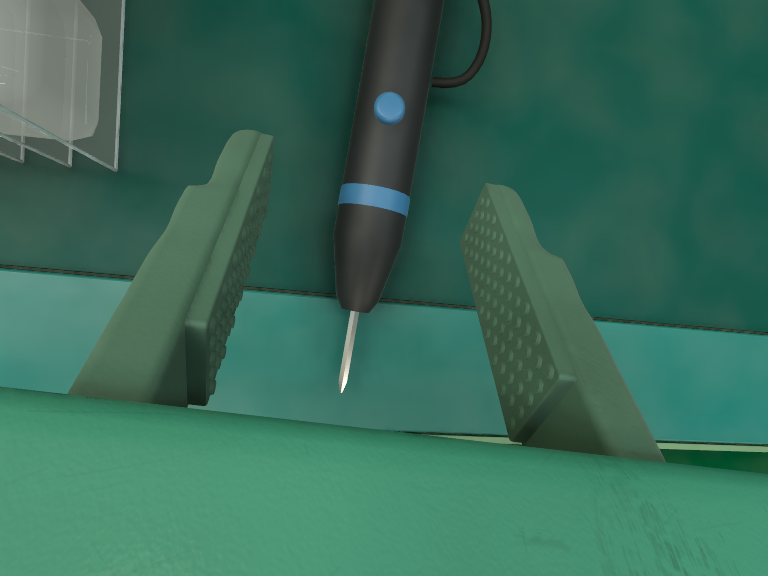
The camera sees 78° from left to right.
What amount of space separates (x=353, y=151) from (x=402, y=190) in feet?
0.082

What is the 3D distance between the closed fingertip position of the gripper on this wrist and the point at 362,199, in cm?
4.2

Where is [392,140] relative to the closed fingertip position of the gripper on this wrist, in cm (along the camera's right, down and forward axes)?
(0.6, -2.5, 4.1)

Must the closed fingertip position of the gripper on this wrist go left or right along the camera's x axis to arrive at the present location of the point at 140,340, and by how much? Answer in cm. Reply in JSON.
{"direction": "left", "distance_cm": 3.1}

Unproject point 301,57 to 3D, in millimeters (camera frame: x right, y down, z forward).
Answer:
(-36, -100, 204)

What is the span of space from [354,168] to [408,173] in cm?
2.2

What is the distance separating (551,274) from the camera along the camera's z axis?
0.344 feet

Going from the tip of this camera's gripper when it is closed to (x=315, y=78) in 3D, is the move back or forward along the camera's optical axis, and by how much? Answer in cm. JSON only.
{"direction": "forward", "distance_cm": 6.3}

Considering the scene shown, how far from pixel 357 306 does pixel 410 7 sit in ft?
0.389

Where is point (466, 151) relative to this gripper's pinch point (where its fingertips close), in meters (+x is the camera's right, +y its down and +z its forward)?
(0.041, -0.031, 0.077)

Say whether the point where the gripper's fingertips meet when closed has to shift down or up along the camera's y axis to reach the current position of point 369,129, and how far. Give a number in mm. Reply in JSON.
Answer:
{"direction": "up", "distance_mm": 29}

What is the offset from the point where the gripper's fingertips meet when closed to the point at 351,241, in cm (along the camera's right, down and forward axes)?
(-1.0, 1.4, 4.3)

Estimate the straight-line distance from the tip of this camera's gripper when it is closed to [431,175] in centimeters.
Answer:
8.0

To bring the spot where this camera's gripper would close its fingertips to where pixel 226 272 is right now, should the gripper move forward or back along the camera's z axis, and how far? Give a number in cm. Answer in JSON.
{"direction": "back", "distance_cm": 6.1}

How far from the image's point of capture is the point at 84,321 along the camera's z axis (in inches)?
7.48

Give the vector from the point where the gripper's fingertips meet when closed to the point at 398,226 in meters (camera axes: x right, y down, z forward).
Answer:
(0.009, 0.008, 0.047)

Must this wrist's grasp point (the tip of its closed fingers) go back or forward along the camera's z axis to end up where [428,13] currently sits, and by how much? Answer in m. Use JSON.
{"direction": "forward", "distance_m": 0.043}

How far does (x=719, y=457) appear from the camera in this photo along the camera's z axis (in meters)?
0.253

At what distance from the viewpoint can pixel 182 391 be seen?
0.078 m

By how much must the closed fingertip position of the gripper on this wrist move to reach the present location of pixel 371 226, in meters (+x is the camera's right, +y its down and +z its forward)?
(-0.002, 0.009, 0.041)
